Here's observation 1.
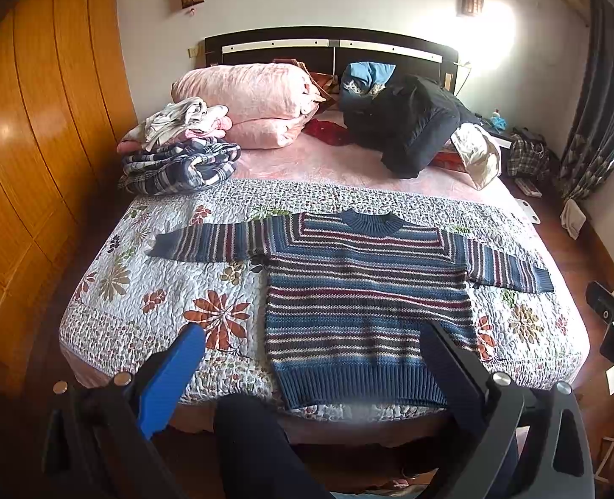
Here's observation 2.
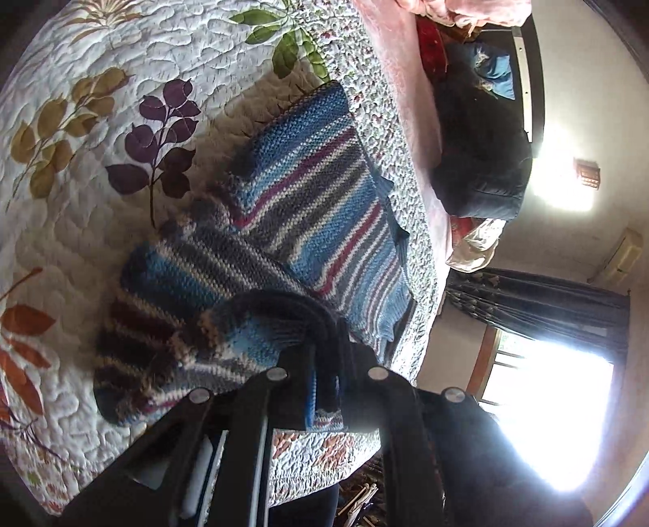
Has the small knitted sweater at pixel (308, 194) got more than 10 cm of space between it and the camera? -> yep
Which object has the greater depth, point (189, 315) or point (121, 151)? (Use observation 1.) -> Farther: point (121, 151)
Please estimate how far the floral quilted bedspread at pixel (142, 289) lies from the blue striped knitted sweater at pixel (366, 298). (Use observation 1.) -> The distance is about 59.6 cm.
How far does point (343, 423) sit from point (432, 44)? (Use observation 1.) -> Close to 227.7 cm.
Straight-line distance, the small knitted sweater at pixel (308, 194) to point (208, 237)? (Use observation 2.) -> I get 10.2 cm.
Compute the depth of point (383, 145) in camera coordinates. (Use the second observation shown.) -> Depth: 35.3 cm.
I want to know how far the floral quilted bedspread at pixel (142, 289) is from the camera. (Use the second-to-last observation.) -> The depth is 61.6 cm.
